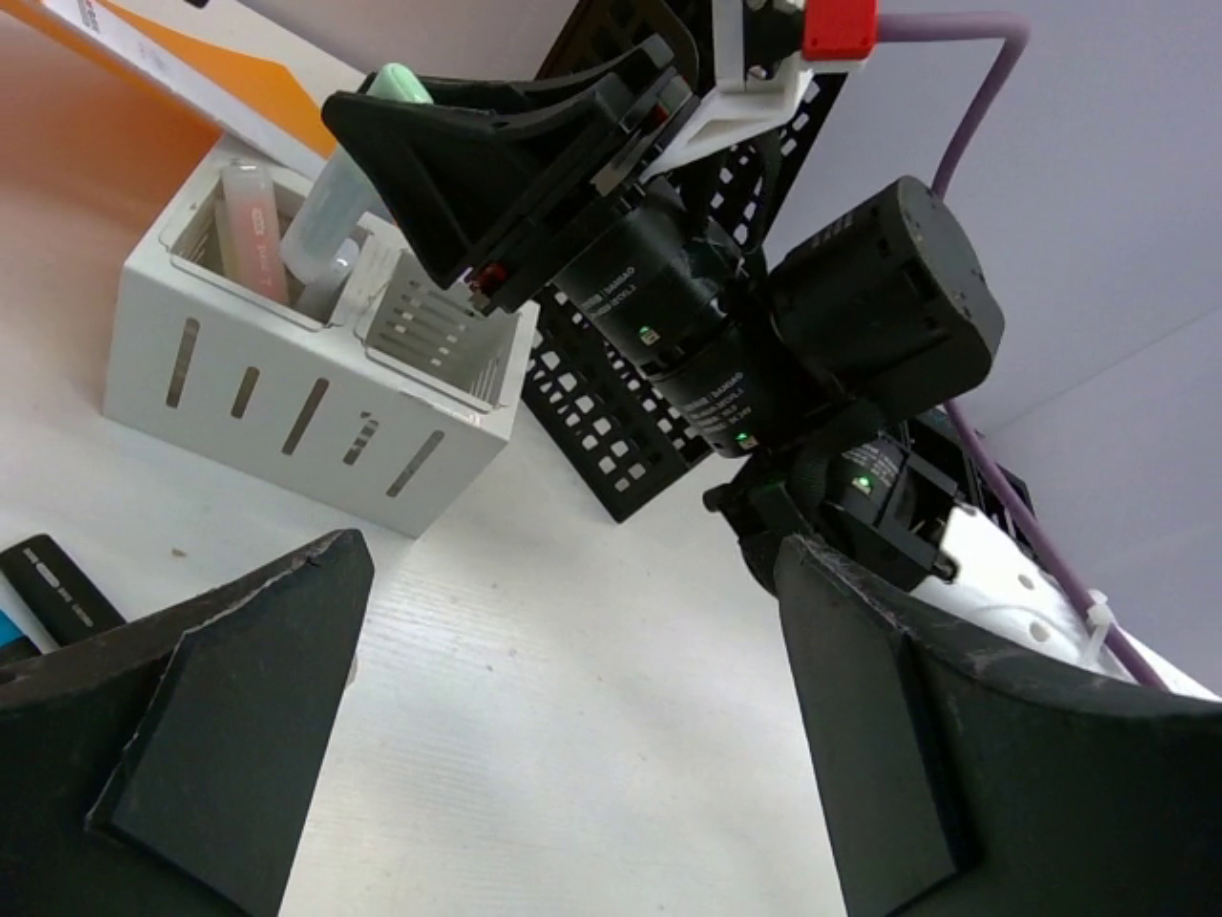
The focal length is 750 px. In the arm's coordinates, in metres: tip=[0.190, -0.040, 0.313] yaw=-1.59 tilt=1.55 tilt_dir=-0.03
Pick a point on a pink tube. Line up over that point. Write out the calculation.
Pink tube: pixel (258, 211)
Spot straight below the gripper: (223, 824)
Offset right in the picture ~ -0.088 m (measured in the arm's xy plane; from this camera angle, the point appears right of the landing spot)
Offset up in the picture ~ 0.249 m
Picture right, in the arm's axes = (cos(yaw), sin(yaw)) = (cos(-1.59), sin(-1.59)) = (-0.019, -1.000)
Picture up, in the arm's axes = (-sin(yaw), cos(yaw)) = (1.000, -0.019)
Move = offset right * picture right + offset up * picture up = -0.088 * (-0.019, -1.000) + 0.249 * (1.000, -0.019) = (0.251, 0.083) m
Target = tip + move = (0.190, -0.040) + (0.251, 0.083) = (0.441, 0.043) m
Distance to move = sqrt(0.251**2 + 0.083**2) = 0.264 m
Already lined up (within 0.02 m)? 0.264 >= 0.02, so no
